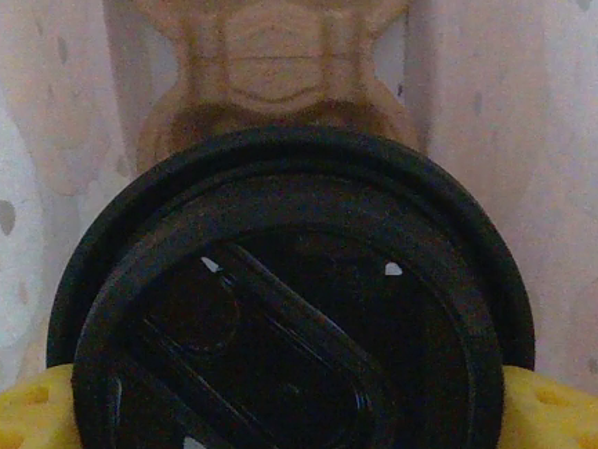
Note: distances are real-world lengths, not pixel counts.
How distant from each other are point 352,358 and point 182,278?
0.096ft

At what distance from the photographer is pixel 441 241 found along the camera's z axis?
0.09 m

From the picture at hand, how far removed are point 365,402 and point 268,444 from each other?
1.8 centimetres

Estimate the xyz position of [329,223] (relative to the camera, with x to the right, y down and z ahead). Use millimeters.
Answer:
(4, 0, 80)

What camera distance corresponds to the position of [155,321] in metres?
0.09

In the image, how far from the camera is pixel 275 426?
3.58 inches

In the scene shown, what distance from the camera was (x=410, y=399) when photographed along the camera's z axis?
0.09 m

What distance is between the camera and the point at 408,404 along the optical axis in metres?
0.09

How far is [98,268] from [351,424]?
0.05 metres

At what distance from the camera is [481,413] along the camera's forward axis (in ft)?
0.28

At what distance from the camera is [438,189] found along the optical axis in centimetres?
9.1

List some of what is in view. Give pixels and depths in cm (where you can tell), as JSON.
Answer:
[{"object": "brown pulp carrier", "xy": [265, 24]}, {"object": "round black domed lid", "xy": [292, 369], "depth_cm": 8.9}]

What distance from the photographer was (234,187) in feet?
0.29

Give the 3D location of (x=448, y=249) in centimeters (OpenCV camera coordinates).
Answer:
(2.4, 0.4, 8.8)

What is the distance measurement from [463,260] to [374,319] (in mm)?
20
